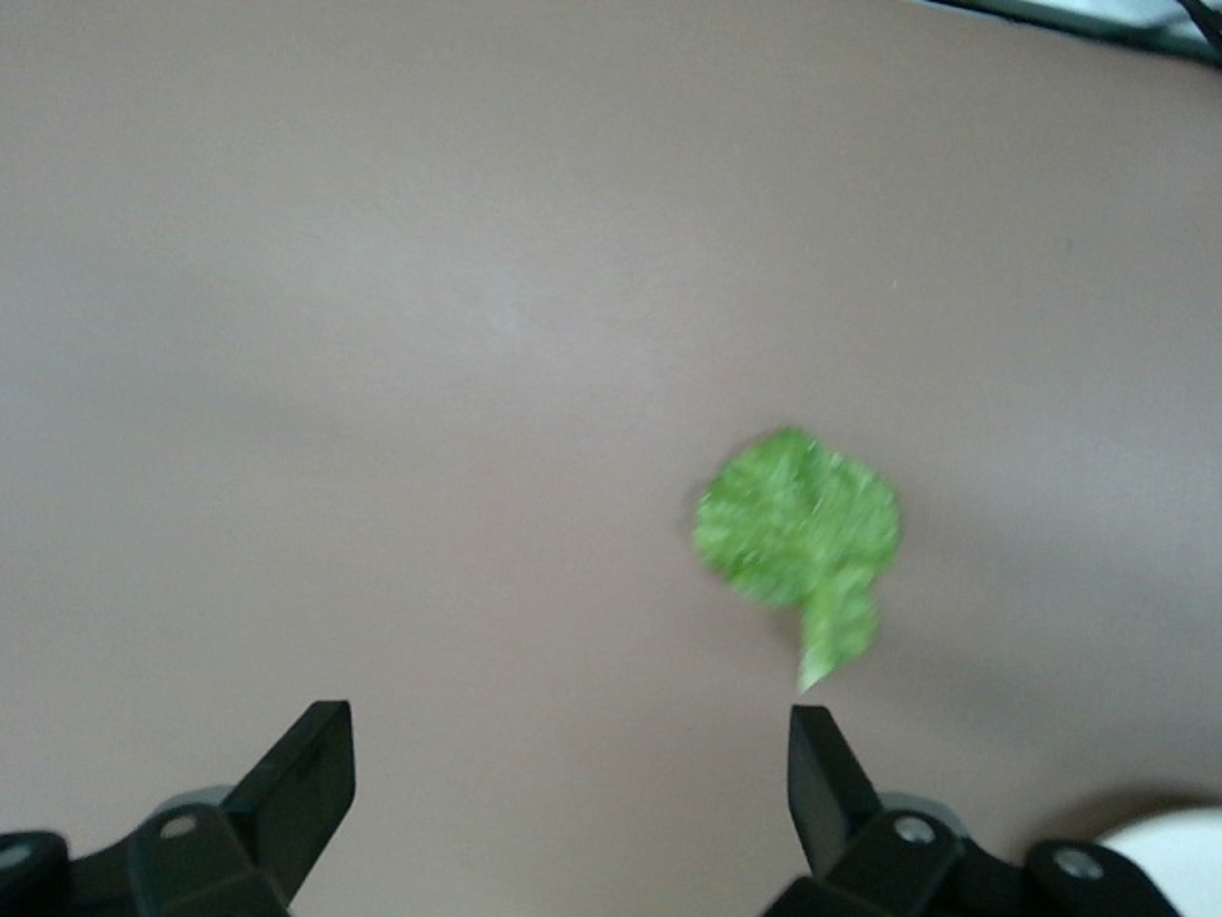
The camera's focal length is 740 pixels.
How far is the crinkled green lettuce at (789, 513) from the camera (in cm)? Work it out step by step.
Actual size ≈ 14.6 cm
Edge pixels: (743, 451), (875, 628)
Size in pixels = √((875 - 743)² + (628 - 451)²) = 221 px
Depth = focal length · actual size / size in pixels = 740 · 14.6 / 221 = 48.9 cm
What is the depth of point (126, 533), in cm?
56.3
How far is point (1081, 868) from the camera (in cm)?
9.3
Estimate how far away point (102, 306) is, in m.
0.553
